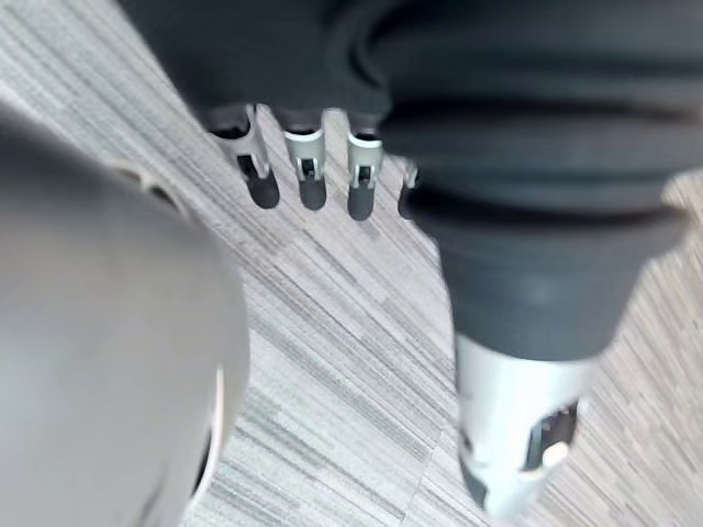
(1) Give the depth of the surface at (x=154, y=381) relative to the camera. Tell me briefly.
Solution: I'd say 0.072 m.
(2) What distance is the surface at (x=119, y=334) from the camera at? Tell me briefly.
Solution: Somewhere near 0.092 m.
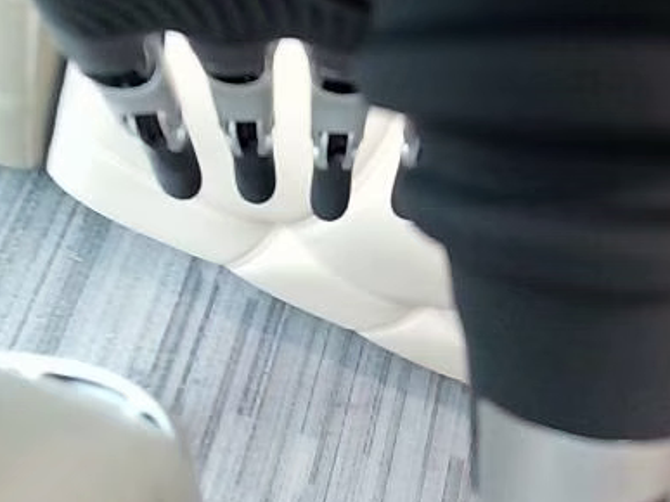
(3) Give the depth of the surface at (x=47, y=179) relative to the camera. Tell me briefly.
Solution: I'd say 0.679 m.
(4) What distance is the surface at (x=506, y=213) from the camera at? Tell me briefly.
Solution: Somewhere near 0.079 m.
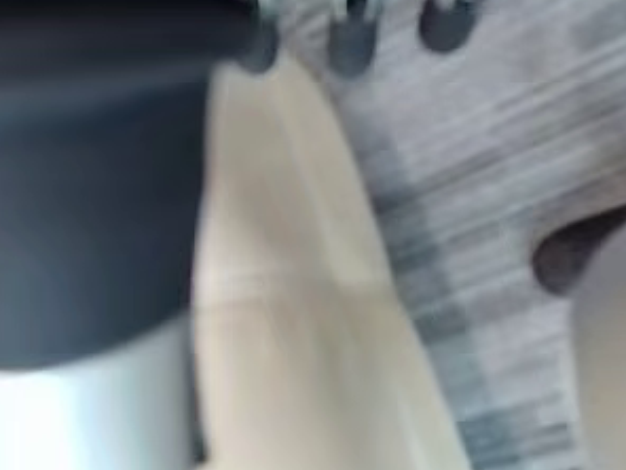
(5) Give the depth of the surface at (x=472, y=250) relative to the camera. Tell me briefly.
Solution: I'd say 0.576 m.
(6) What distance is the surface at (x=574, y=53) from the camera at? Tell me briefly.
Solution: Somewhere near 0.543 m.
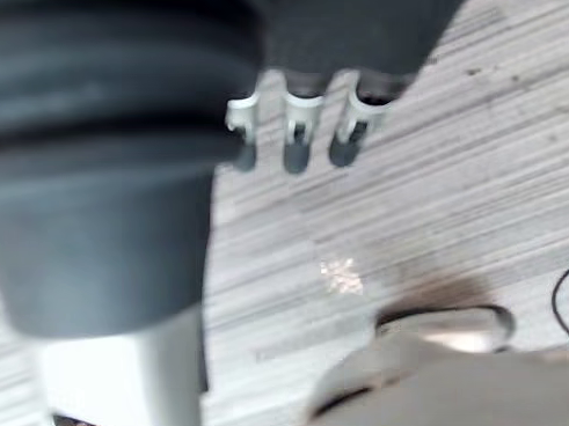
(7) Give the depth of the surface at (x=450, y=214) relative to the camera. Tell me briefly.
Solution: I'd say 0.614 m.
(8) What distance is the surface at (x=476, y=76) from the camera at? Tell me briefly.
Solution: Somewhere near 0.658 m.
